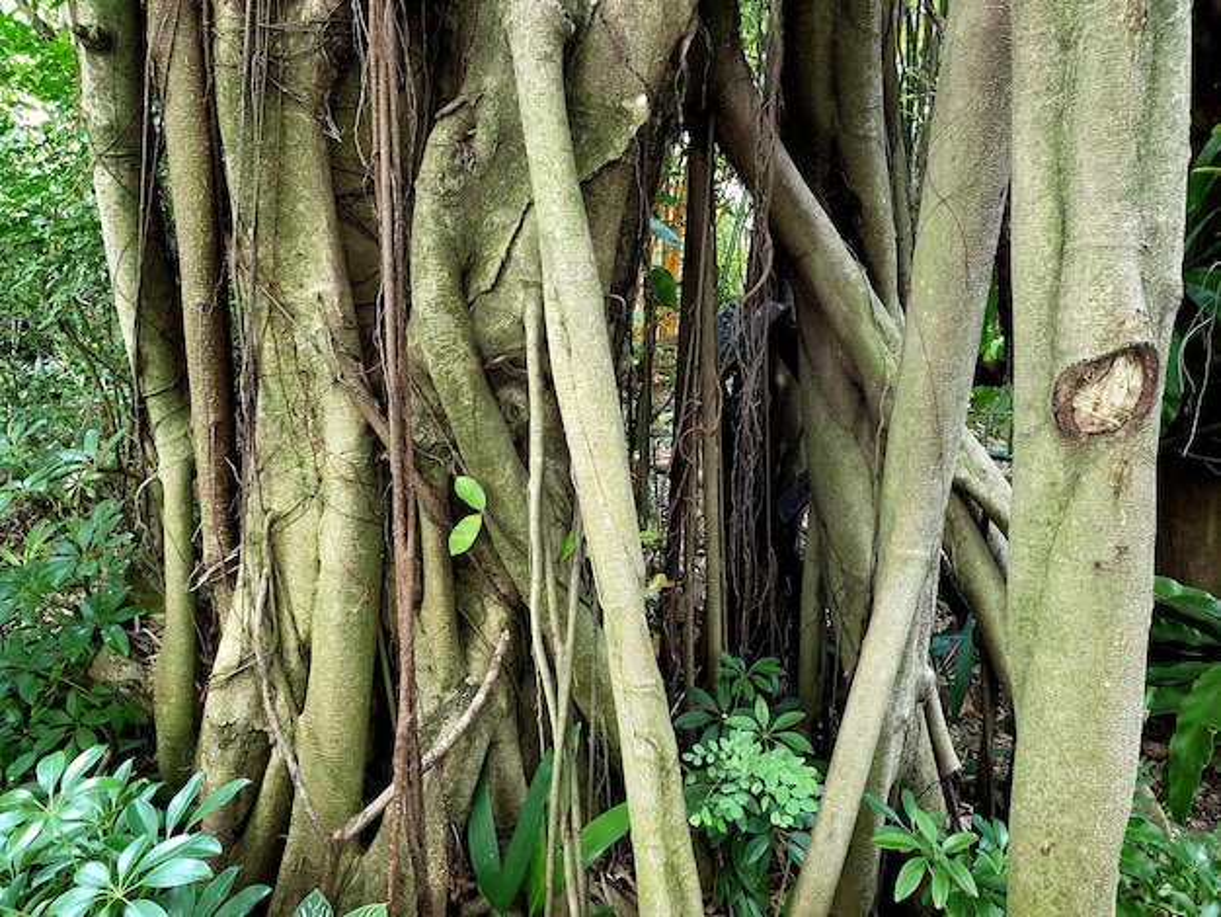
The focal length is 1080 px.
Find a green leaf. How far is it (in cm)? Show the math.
Pixel: (519, 845)
Edge pixels: (488, 900), (549, 752)
Apparent span = sqrt((549 - 488)^2 + (900 - 752)^2) = 160 px
Actual span ≈ 20.6 cm
Depth = focal length * actual span / apparent span = 1080 * 20.6 / 160 = 139.1 cm
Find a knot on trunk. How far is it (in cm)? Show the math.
Pixel: (1106, 391)
Edge pixels: (1056, 420), (1159, 361)
Apparent span = sqrt((1159 - 1056)^2 + (420 - 361)^2) = 119 px
Actual span ≈ 10.7 cm
Depth = focal length * actual span / apparent span = 1080 * 10.7 / 119 = 97.1 cm
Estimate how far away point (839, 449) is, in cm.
163.9
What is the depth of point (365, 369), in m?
1.427
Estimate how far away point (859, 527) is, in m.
1.615
